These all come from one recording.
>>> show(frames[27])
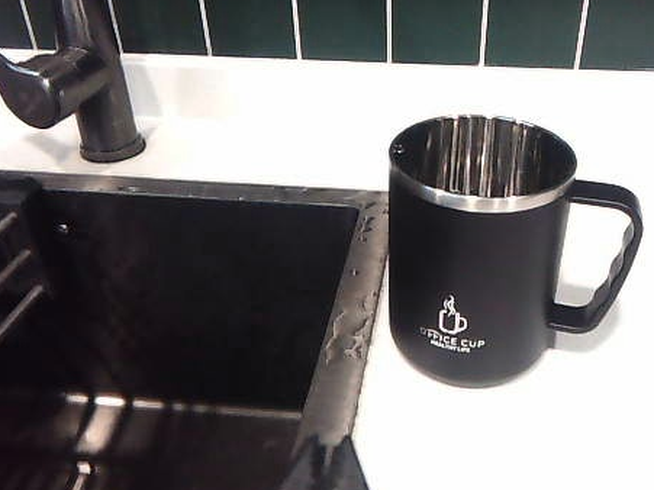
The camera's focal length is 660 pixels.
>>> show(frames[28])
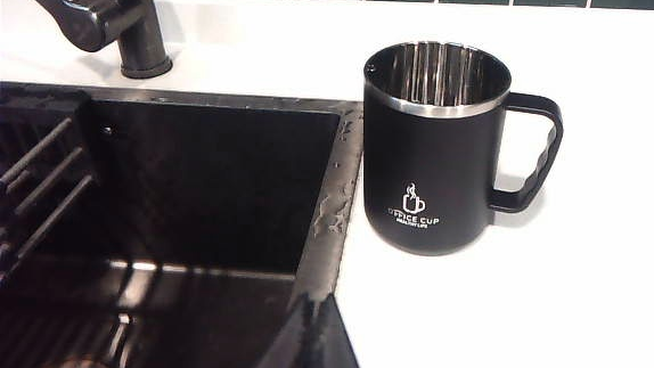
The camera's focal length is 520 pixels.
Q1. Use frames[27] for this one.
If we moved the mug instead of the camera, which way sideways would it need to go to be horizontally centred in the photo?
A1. Left

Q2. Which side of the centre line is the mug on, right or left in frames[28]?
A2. Right

